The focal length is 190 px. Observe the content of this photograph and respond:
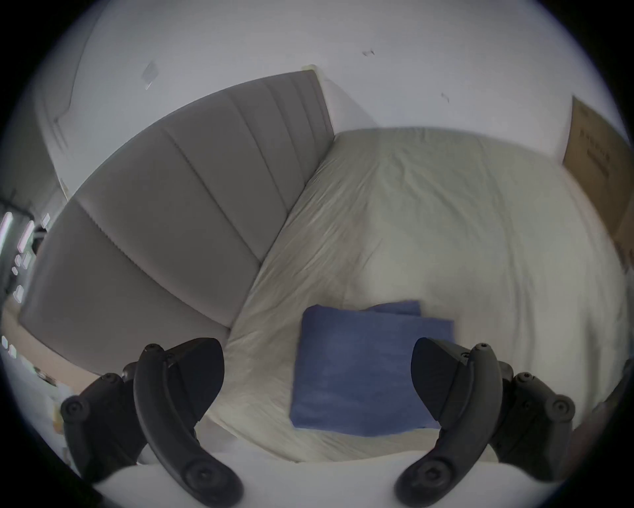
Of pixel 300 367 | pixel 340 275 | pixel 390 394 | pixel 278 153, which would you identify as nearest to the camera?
pixel 390 394

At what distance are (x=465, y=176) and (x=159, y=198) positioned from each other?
0.706m

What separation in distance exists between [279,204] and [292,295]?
0.230 m

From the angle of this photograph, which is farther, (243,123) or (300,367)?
(243,123)

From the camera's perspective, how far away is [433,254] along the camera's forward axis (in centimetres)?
31.1

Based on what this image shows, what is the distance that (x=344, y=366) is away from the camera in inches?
9.23

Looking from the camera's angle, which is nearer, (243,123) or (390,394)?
(390,394)

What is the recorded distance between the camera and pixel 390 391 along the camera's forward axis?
20.1 centimetres

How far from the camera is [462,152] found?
0.487 m

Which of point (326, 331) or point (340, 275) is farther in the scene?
point (340, 275)

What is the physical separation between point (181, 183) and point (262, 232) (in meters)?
0.212

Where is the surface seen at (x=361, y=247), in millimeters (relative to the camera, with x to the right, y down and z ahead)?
(87, -14, 368)

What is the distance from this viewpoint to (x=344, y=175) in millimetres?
555

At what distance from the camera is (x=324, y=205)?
0.486m

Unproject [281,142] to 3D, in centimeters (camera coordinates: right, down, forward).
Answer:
(-9.1, -28.2, 41.2)

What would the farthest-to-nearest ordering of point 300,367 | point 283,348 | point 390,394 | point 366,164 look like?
point 366,164 > point 283,348 > point 300,367 > point 390,394

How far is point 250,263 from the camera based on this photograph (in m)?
0.380

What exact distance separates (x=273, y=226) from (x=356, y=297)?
25.7cm

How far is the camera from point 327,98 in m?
0.725

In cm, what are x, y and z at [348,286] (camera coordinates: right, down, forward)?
(5.5, 5.6, 32.7)

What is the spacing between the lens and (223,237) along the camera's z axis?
1.012ft

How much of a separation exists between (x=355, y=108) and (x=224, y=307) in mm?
989

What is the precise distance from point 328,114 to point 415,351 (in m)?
0.855
